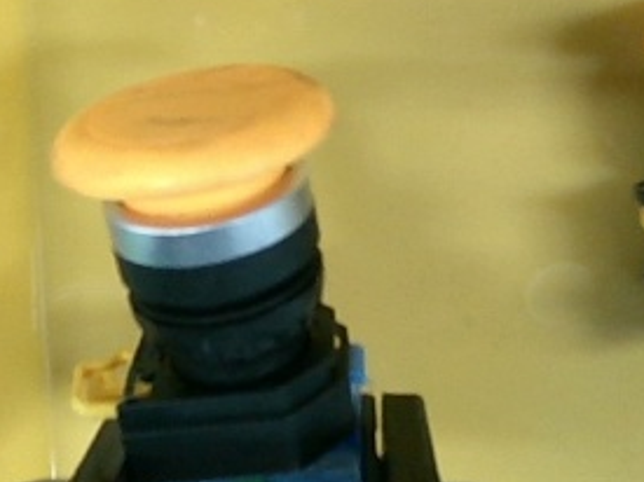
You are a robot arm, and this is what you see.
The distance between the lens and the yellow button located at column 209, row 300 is 13.4 cm.
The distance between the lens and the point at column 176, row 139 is 13.0 cm.
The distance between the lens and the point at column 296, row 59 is 18.0 cm.
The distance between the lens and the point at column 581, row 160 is 19.4 cm.
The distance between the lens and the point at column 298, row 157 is 13.3 cm.
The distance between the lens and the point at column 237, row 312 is 13.6 cm.
